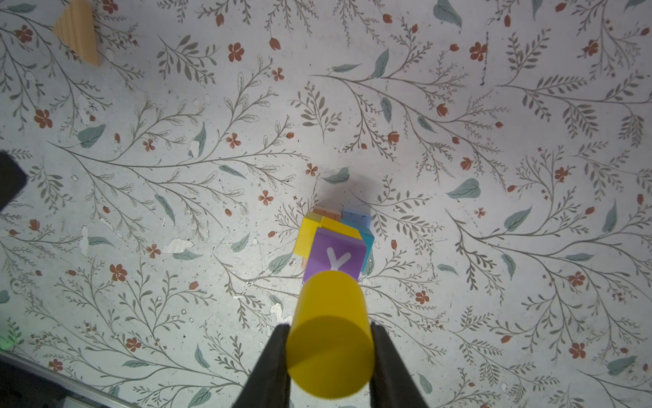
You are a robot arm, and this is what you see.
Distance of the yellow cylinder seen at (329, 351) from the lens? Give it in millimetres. 78 mm
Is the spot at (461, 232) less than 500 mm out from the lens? Yes
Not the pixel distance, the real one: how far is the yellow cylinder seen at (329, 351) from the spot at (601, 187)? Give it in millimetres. 329 mm
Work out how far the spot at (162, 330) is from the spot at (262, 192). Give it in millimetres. 183 mm
